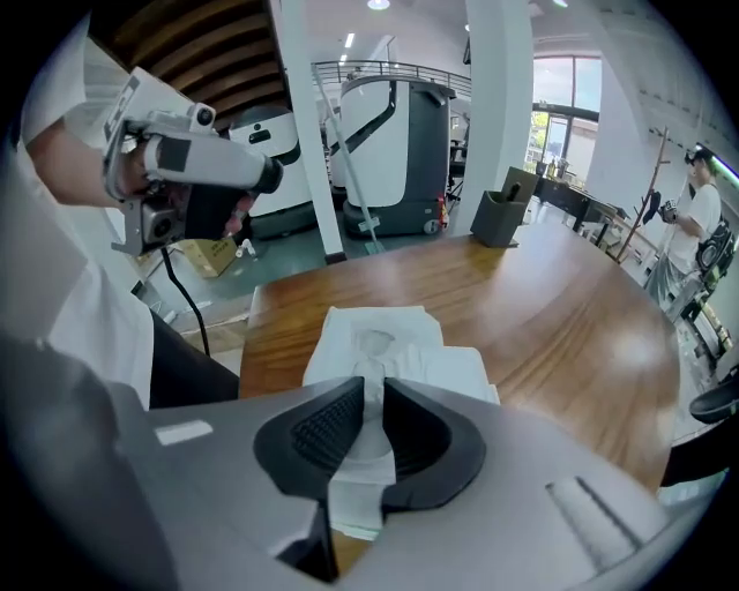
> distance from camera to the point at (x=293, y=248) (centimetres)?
Roughly 122.4 cm from the viewpoint.
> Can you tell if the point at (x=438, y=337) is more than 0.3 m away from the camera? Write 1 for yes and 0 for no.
0
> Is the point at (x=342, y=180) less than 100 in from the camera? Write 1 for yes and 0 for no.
1
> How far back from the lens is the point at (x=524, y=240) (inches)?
About 13.3 in.
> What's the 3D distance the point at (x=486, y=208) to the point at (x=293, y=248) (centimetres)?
roughly 124.5 cm
